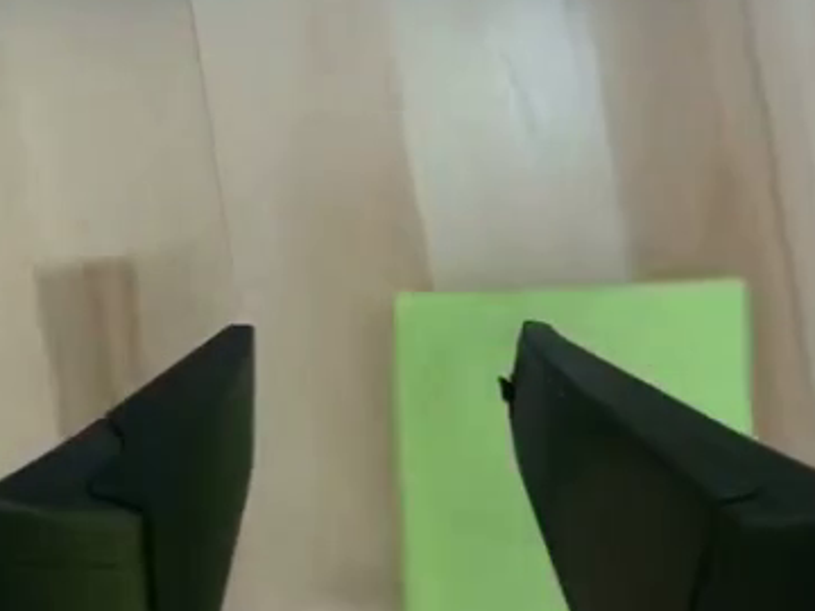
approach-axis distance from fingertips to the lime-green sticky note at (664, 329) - 3.9 cm.
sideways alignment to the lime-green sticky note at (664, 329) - Right: 6.2 cm.
